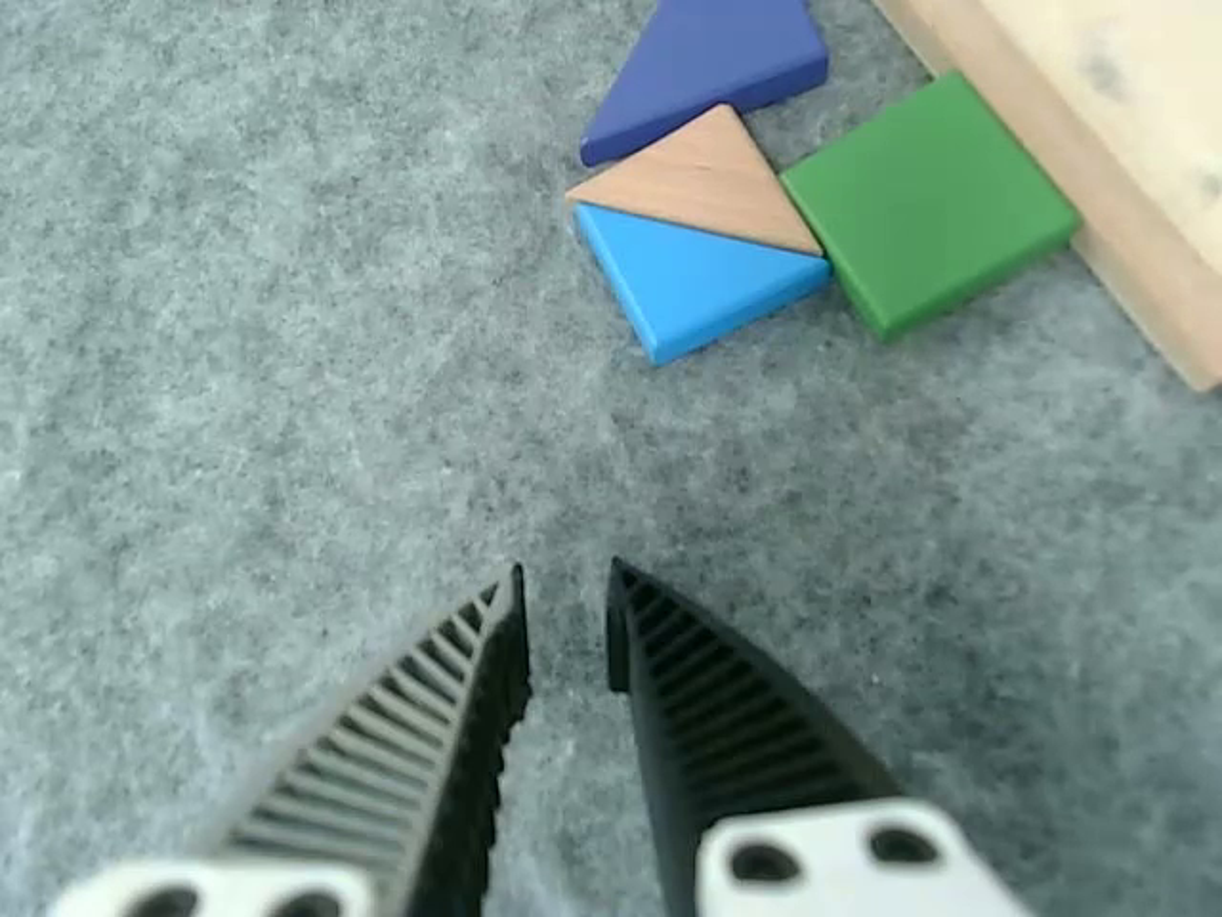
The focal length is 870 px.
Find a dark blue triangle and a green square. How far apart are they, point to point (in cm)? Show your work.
Dark blue triangle: pixel (711, 58), depth: about 16.1 cm
Green square: pixel (930, 201), depth: about 14.5 cm
Difference in the image plane: about 4.6 cm
Depth difference = 16.1 - 14.5 = 1.6 cm
Distance = sqrt(difference in the image plane^2 + depth difference^2) = sqrt(4.6^2 + 1.6^2) = 4.9 cm
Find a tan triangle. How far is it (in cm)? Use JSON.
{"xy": [701, 176], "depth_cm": 15.4}
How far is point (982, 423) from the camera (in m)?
0.15
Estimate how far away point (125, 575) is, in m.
0.17
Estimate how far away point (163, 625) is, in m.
0.16
